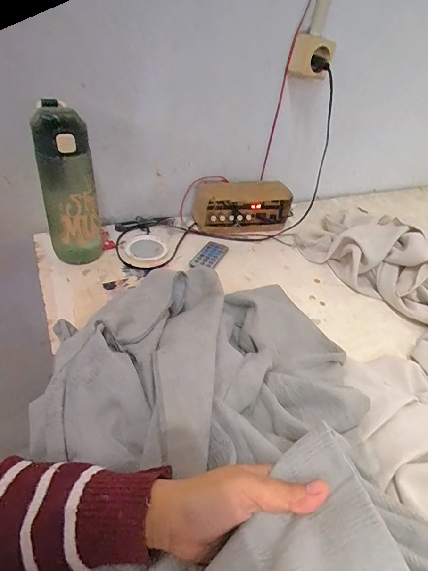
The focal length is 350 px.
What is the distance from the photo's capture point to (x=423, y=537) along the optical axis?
9.63 inches

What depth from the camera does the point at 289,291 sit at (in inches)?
22.01

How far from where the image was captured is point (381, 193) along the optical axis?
0.938 m

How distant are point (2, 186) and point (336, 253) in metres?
0.571

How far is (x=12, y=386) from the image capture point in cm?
76.6

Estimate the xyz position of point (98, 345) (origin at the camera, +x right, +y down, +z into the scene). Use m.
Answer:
(-0.113, 0.059, 0.340)

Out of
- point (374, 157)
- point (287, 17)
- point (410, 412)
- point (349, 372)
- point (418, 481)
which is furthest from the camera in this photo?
point (374, 157)

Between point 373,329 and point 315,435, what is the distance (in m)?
0.329

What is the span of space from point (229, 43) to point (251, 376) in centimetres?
45.8

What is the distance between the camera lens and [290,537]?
8.53 inches

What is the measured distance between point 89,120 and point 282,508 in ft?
1.607

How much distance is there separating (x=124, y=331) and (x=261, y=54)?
49.1cm

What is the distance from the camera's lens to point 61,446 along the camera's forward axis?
31.0 cm

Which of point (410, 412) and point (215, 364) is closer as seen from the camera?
point (215, 364)

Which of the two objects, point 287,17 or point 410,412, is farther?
point 287,17

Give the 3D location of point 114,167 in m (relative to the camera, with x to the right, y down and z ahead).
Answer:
(-0.171, -0.203, 0.596)

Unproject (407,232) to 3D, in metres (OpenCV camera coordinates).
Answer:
(0.339, -0.093, 0.608)

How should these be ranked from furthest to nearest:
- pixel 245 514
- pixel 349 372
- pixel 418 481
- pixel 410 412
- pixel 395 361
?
pixel 395 361 → pixel 349 372 → pixel 410 412 → pixel 418 481 → pixel 245 514

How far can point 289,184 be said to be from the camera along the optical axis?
0.762 meters

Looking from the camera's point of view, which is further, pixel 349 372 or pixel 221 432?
pixel 349 372

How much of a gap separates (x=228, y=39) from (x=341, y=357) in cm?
45.5

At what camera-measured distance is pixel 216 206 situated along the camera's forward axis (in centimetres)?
64.7

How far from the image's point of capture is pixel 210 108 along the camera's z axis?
1.883 ft
